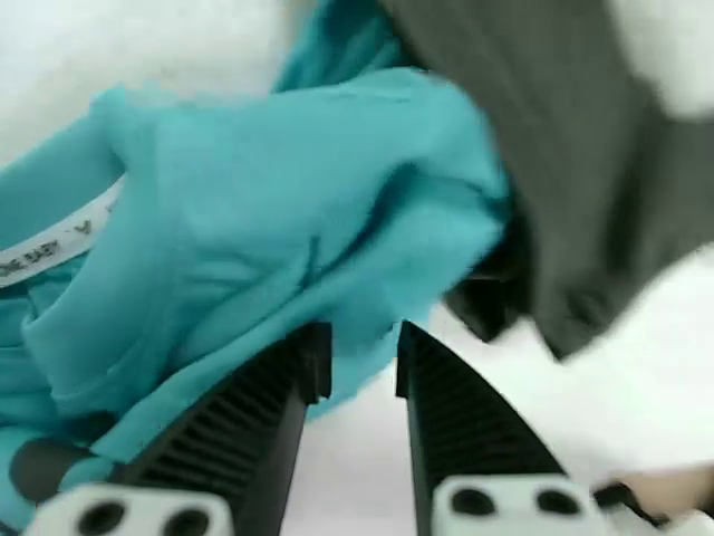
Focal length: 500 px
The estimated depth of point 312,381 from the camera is 5 inches.
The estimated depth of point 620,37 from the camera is 6 inches.
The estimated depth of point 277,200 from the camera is 5 inches.
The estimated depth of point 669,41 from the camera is 6 inches.
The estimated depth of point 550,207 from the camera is 6 inches.
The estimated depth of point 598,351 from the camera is 7 inches.
